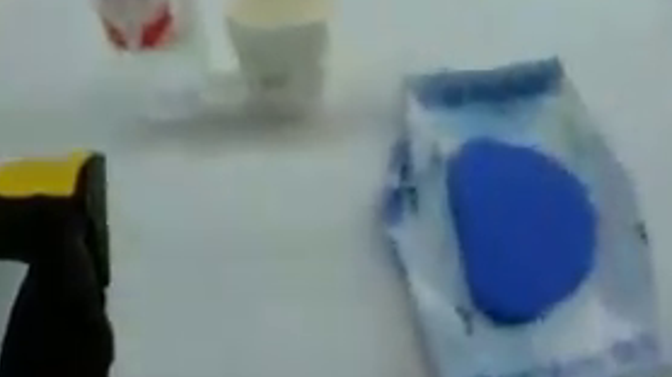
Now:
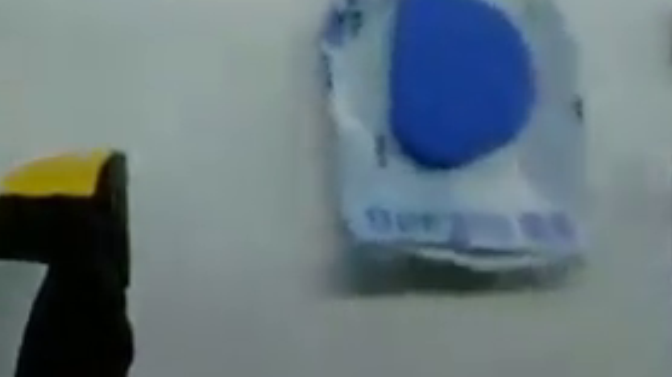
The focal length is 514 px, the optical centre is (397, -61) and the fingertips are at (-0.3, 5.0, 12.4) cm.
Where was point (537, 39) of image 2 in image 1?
[590, 174]
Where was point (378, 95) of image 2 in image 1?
[451, 267]
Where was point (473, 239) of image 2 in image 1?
out of view
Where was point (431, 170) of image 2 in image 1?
[518, 326]
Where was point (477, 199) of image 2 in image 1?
[568, 344]
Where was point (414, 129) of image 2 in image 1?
[493, 292]
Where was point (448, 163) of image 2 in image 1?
[531, 315]
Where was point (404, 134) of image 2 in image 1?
[485, 299]
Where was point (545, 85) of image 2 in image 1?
[606, 218]
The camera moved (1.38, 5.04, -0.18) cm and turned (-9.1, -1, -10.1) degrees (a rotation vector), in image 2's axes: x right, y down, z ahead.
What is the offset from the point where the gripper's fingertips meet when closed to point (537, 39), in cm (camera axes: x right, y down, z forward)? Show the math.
Same point in image 1: (590, 174)
Lens distortion: too large to triangulate
Depth by eye ≈ 26.5 cm
Right of the camera ≈ 7.5 cm
Down from the camera ≈ 5.4 cm
From the fingertips = (right, down, depth) - fingertips = (7.5, 5.4, 26.5) - (-0.3, 5.0, 12.4) = (7.8, 0.4, 14.1) cm
Between the fingers? no
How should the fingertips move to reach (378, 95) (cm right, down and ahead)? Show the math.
Same point in image 1: (451, 267)
Lens distortion: too large to triangulate
Depth by eye ≈ 22.4 cm
Right of the camera ≈ -0.9 cm
Down from the camera ≈ 7.0 cm
From the fingertips = (right, down, depth) - fingertips = (-0.9, 7.0, 22.4) - (-0.3, 5.0, 12.4) = (-0.6, 2.0, 10.0) cm
Between the fingers? no
